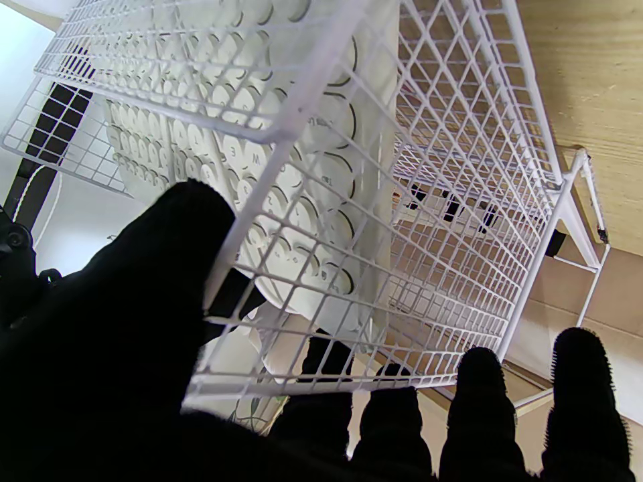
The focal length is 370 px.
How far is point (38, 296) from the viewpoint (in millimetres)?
234

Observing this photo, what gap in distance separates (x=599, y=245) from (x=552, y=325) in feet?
0.352

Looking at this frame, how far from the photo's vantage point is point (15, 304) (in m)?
0.221

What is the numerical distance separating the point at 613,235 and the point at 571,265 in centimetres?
7.8

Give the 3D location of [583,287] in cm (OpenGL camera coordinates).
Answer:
(30.7, -5.5, -39.7)

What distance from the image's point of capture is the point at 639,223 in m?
0.290

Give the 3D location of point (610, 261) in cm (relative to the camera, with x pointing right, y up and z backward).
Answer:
(33.6, -2.4, -38.9)

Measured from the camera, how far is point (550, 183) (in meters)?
0.224

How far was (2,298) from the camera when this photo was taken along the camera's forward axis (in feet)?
0.702

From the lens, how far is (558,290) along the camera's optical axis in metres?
0.413

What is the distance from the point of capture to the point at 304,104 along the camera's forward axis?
3.42 inches

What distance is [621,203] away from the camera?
10.58 inches

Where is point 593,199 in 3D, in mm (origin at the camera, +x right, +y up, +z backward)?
(219, 34, -271)

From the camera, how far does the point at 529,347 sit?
1.341ft
